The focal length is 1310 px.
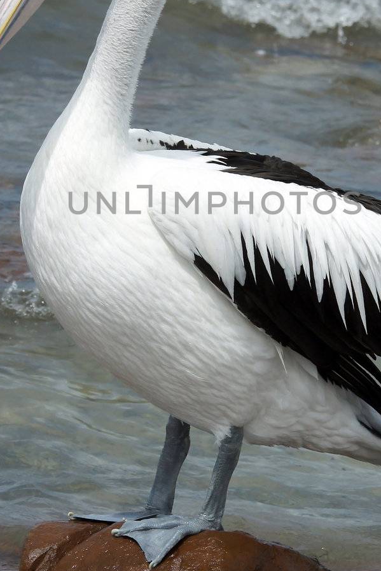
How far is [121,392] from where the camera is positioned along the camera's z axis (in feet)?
16.1

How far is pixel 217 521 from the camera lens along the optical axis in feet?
10.8

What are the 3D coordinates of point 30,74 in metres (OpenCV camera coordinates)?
(-1.03, -1.37, 8.39)

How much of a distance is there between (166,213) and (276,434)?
27.3 inches

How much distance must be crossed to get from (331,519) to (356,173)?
3.19m

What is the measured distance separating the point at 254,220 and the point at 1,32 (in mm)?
765

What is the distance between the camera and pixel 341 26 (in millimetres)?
9858

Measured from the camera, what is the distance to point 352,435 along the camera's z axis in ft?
10.9

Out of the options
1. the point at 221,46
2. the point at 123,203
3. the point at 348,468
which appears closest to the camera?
the point at 123,203

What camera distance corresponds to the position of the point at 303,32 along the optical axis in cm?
970

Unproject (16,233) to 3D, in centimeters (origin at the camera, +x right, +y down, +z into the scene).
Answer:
(-81, -24, 605)

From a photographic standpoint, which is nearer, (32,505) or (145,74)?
(32,505)

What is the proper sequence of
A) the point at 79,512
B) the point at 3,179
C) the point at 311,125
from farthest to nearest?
the point at 311,125 → the point at 3,179 → the point at 79,512

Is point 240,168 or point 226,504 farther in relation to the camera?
point 226,504

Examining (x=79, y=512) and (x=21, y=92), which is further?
(x=21, y=92)

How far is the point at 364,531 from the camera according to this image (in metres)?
4.03

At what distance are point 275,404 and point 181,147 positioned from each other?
2.39ft

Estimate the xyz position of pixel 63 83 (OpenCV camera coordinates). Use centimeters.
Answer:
(-81, -129, 830)

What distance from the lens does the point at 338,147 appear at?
744cm

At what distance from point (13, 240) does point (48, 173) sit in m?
2.94

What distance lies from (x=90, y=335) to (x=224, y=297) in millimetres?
336

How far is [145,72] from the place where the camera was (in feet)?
27.9

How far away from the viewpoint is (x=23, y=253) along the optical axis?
5.94 metres
